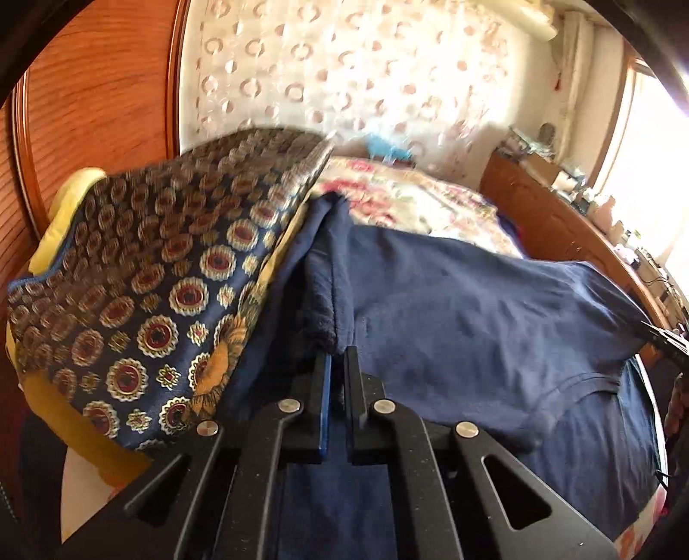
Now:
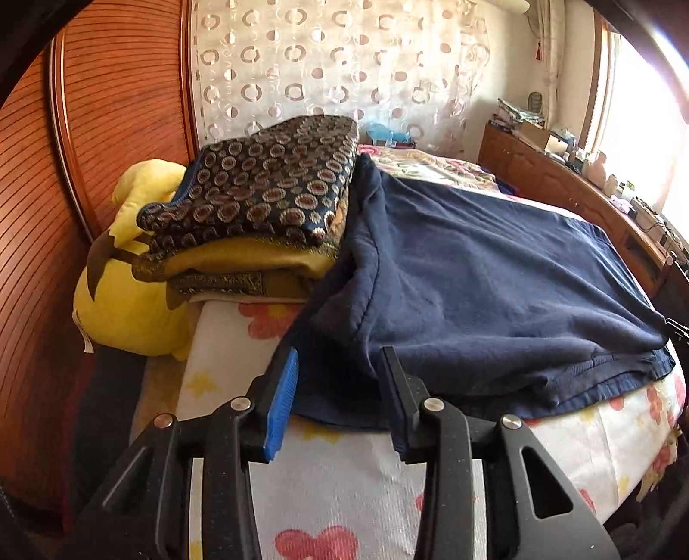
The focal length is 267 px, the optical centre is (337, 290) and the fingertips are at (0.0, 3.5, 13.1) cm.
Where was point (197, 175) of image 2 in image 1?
[75, 231]
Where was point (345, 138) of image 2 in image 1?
[286, 173]
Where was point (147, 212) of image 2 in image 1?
[9, 299]
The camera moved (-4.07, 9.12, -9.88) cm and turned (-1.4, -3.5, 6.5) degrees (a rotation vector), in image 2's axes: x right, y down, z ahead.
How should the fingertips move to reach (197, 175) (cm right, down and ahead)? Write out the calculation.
Same point in image 1: (75, 231)
Lens distortion: too large to triangulate
Depth by eye ≈ 22.0 cm
Right of the camera ≈ -14.0 cm
Down from the camera ≈ -11.4 cm
From the fingertips = (right, down, depth) - fingertips = (-14.0, -11.4, 22.0) - (0.0, 3.5, 13.1) = (-14.0, -14.9, 8.9) cm
Between the fingers? no
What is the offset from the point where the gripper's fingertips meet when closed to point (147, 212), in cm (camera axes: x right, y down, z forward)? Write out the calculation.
Same point in image 1: (9, 299)
Lens distortion: too large to triangulate
Depth by eye ≈ 17.3 cm
Right of the camera ≈ -15.8 cm
Down from the camera ≈ -6.5 cm
From the fingertips = (right, down, depth) - fingertips = (-15.8, -6.5, 17.3) - (0.0, 3.5, 13.1) = (-15.8, -10.0, 4.2) cm
Between the fingers? no
